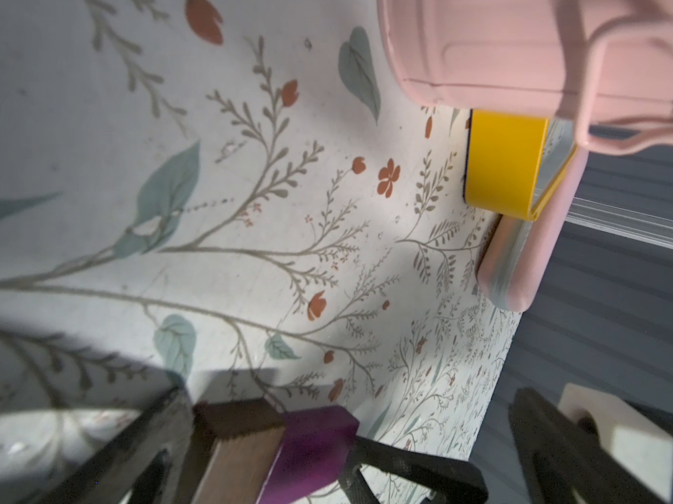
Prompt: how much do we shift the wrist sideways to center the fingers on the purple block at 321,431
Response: 13 mm to the left

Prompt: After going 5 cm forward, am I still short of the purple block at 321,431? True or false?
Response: False

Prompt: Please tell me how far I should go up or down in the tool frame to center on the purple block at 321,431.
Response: 47 mm down

